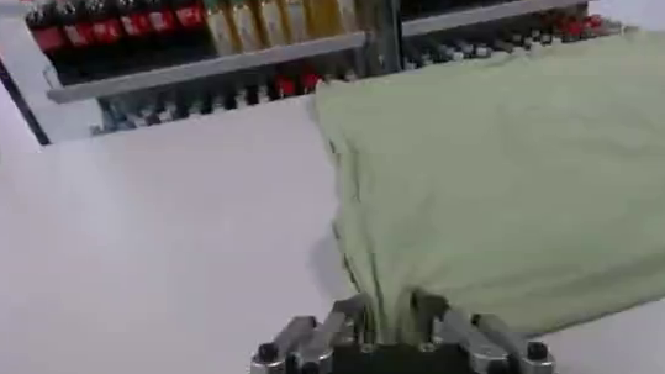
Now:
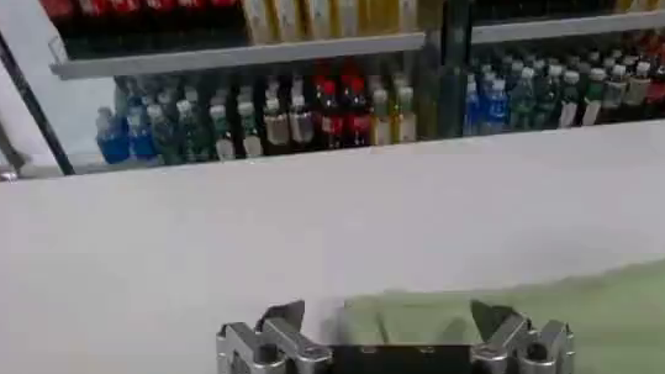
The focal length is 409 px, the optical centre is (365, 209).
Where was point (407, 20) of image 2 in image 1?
[348, 23]
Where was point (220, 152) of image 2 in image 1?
hidden
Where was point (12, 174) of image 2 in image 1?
hidden
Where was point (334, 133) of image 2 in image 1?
hidden
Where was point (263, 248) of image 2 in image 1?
[232, 149]
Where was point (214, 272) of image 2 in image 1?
[201, 162]
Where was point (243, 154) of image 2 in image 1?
hidden
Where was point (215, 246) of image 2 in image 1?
[201, 152]
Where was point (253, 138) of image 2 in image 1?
hidden
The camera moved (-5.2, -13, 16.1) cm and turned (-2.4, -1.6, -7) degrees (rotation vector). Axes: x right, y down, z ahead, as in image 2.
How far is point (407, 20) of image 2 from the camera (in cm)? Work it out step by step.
Match in image 1: (348, 23)
Lens distortion: small
With the camera's turn undone = (348, 23) rotated by (2.4, 1.6, 7) degrees = (383, 2)
Shift in x = 383 − 407 = -24 px
Pixels from centre = 383 − 365 = 18 px
Depth = (focal length × move right − pixels from centre × move ahead) ÷ shift = (409 × (-5.2) − 18 × 16.1) ÷ (-24) = (-2126.8 − 289.8) ÷ (-24) = -2416.6 ÷ (-24) = 100.7 cm
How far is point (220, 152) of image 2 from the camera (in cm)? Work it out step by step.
Match in image 1: hidden, so can't triangulate
Estimated depth ≈ 112.1 cm
